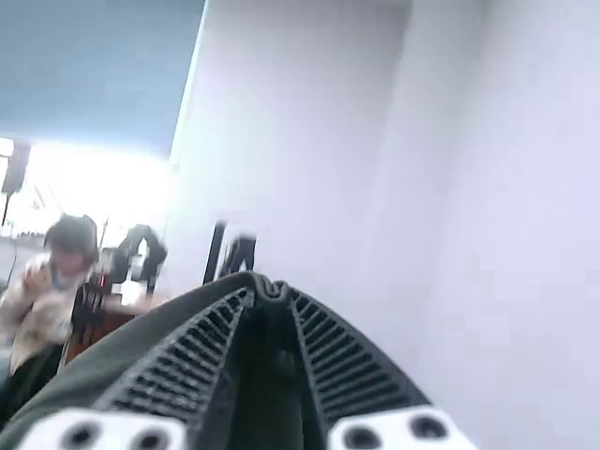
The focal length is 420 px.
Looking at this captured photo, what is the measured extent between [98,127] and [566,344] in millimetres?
2144

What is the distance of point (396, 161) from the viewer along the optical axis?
1.530 meters

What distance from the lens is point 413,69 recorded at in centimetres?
154.4

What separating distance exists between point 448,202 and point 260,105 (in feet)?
2.771

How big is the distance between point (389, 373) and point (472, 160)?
51.04 inches

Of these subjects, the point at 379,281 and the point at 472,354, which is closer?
the point at 472,354

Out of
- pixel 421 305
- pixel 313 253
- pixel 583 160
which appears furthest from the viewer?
pixel 313 253

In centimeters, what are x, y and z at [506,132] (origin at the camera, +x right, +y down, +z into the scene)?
(57.7, -23.8, 116.7)

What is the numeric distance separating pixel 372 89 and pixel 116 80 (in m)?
1.341

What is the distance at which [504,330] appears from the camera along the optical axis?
100.3cm

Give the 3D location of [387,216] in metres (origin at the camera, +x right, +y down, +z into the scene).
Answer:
(0.326, -0.014, 1.499)

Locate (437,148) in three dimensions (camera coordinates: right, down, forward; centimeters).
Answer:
(47.0, -23.6, 141.1)

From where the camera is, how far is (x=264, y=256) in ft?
5.389

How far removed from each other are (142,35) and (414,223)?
5.643ft

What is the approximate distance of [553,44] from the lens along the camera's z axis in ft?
3.579

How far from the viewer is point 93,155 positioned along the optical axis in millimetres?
2157

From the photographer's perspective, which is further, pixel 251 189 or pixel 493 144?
pixel 251 189

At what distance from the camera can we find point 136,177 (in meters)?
2.092

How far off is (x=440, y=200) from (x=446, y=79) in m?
0.433

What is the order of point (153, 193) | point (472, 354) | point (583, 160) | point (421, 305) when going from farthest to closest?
1. point (153, 193)
2. point (421, 305)
3. point (472, 354)
4. point (583, 160)

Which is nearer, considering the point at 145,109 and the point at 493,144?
the point at 493,144

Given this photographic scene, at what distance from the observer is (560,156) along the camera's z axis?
38.88 inches

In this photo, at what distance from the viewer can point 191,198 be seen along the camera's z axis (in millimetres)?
1733
